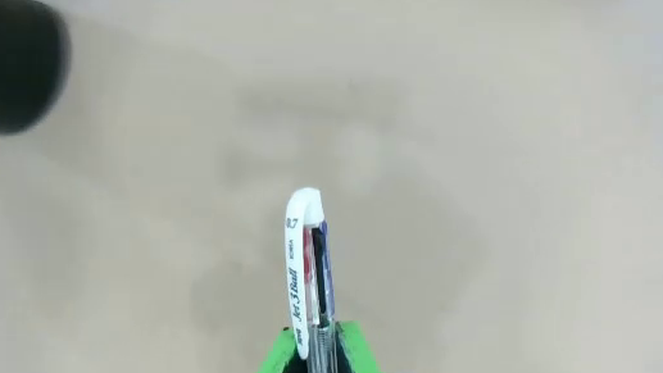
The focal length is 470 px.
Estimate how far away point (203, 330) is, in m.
0.24
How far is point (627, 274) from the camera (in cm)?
24.0
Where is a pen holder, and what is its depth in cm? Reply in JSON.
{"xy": [1, 77], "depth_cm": 15.6}
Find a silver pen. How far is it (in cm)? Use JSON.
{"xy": [307, 258], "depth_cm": 13.0}
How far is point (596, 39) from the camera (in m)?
0.21
